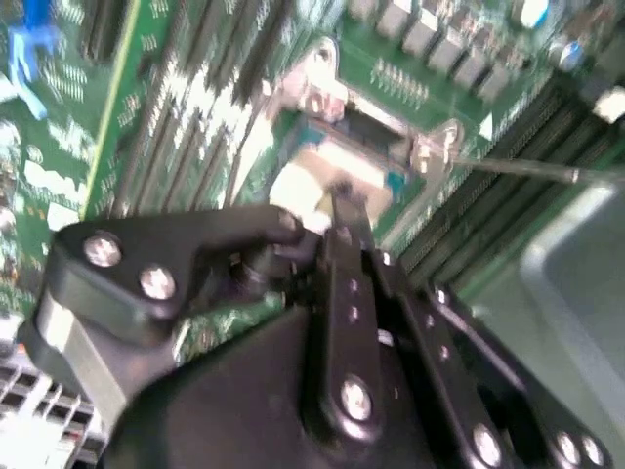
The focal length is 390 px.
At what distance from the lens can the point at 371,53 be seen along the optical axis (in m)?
0.13

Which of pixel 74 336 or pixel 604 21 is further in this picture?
pixel 604 21

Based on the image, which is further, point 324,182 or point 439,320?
point 324,182

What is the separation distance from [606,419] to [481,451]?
0.09 metres

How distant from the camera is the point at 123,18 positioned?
0.393 ft

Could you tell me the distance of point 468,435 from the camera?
6.6cm

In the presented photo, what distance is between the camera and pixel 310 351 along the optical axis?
75 mm

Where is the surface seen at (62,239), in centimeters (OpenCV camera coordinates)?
(-4.3, 0.1, 6.7)

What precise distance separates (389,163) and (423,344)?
0.267 feet

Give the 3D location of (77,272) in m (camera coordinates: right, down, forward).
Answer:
(-0.039, 0.007, 0.064)

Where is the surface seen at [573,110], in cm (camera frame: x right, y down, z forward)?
(9.4, -4.3, 13.7)

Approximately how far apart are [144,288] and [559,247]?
0.17 meters

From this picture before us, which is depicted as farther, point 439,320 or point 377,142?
point 377,142

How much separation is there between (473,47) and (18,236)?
0.668 feet

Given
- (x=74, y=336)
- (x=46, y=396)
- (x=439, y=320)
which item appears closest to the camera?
(x=74, y=336)

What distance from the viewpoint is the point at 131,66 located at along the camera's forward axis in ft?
0.35

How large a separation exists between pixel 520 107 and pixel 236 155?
10.6 centimetres

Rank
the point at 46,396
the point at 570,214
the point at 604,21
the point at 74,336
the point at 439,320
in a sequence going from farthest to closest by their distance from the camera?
1. the point at 46,396
2. the point at 570,214
3. the point at 604,21
4. the point at 439,320
5. the point at 74,336

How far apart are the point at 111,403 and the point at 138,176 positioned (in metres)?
0.11

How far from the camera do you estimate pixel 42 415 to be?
229 mm

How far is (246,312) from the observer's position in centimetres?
20.4

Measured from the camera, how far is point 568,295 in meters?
0.15

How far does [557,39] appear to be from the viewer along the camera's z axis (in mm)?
125
